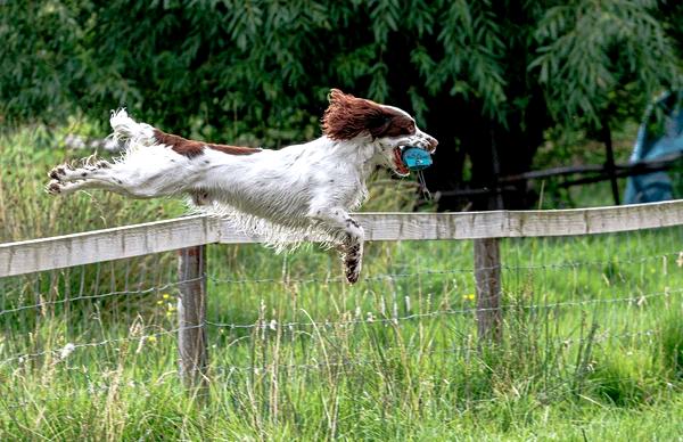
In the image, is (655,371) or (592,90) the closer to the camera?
(655,371)

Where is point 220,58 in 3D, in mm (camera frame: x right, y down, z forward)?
(-1021, -1366, 20828)

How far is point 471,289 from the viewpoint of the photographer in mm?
17078

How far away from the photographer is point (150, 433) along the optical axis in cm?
1045

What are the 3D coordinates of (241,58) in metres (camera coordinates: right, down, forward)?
(-0.83, -1.36, 20.73)

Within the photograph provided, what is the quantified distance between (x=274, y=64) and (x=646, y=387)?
856 centimetres

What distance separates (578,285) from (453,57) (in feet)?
10.5

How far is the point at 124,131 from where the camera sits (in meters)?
8.43

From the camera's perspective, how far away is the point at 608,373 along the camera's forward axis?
12.7 meters

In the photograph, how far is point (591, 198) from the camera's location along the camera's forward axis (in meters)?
29.3

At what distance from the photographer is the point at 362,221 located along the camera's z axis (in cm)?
1160

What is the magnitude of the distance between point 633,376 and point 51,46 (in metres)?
9.71

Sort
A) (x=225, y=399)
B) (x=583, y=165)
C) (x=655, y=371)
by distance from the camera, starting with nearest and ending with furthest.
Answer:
1. (x=225, y=399)
2. (x=655, y=371)
3. (x=583, y=165)

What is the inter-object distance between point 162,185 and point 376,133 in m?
0.79

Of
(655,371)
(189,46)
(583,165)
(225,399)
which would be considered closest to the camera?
(225,399)

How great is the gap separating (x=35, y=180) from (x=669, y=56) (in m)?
6.58

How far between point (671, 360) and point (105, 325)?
334 cm

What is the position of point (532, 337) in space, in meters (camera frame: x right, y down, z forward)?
(0.92, 0.56, 11.91)

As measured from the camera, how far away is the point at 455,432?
1084 centimetres

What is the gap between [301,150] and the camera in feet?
27.7

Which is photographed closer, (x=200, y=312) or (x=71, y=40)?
(x=200, y=312)

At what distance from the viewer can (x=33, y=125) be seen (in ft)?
69.2

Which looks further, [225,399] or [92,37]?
[92,37]
